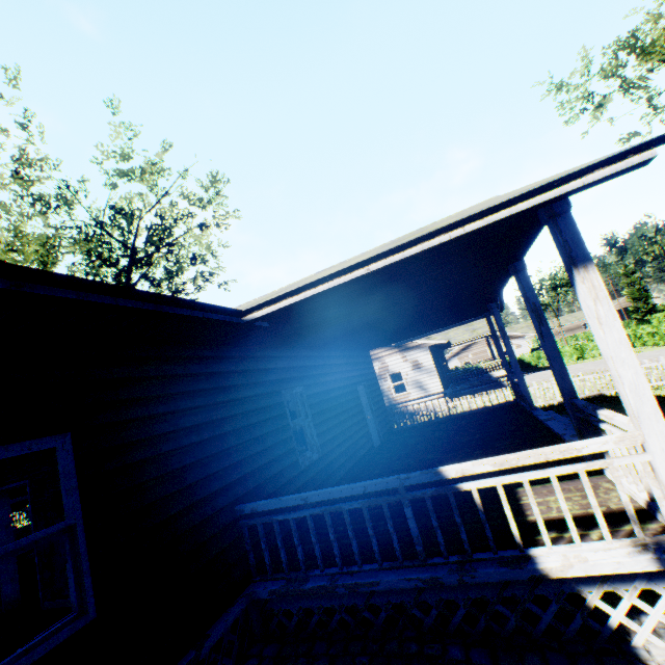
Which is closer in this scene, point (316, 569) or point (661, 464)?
point (661, 464)

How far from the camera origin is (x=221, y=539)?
432 cm

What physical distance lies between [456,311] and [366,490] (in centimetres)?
717

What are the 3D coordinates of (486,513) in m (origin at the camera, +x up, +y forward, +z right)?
(-2.58, 4.72, 2.19)

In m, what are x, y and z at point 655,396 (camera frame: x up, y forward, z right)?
(-2.36, 12.30, 11.93)

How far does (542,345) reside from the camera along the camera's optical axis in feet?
18.4

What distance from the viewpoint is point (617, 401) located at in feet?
41.9

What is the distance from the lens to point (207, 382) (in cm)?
499

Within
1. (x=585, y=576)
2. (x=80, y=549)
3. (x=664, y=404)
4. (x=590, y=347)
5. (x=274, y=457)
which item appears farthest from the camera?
(x=590, y=347)

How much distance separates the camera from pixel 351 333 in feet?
27.1

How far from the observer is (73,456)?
3.09 m

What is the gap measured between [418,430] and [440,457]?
433 cm

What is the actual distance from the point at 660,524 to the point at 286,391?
5678 millimetres

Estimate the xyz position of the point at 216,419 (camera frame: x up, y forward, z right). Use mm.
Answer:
(-1285, 4926, -1716)

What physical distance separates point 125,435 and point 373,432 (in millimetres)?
9271

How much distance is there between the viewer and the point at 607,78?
19.2 metres

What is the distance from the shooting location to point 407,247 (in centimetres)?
345

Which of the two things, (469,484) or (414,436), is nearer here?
(469,484)

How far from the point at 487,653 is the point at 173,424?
420cm

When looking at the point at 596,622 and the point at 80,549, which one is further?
the point at 596,622

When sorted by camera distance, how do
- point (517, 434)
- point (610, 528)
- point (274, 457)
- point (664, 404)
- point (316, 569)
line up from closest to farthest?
point (610, 528)
point (316, 569)
point (274, 457)
point (517, 434)
point (664, 404)

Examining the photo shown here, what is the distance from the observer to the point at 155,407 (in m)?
4.06

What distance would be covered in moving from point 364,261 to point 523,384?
8732 mm
